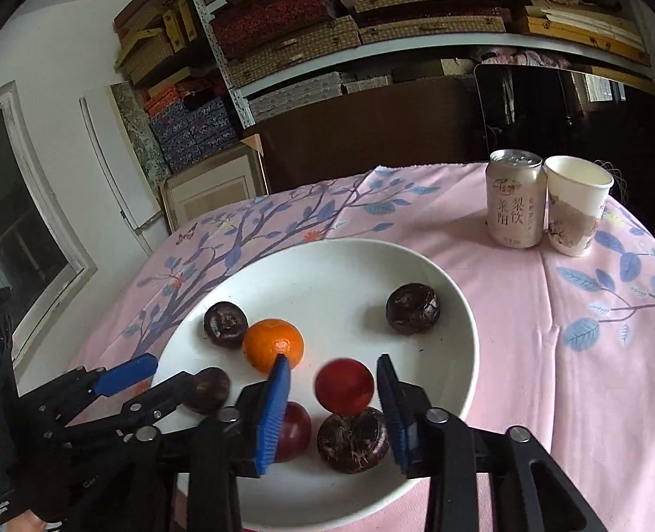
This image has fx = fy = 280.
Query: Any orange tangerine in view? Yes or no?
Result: yes
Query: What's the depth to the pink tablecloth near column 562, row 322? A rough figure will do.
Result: 6 in
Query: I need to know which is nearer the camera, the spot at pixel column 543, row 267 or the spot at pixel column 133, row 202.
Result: the spot at pixel column 543, row 267
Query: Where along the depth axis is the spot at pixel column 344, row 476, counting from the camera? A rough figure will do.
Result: 5 in
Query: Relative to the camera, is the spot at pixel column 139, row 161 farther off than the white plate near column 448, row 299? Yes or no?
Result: yes
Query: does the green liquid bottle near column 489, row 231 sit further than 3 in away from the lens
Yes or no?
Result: no green liquid bottle in this image
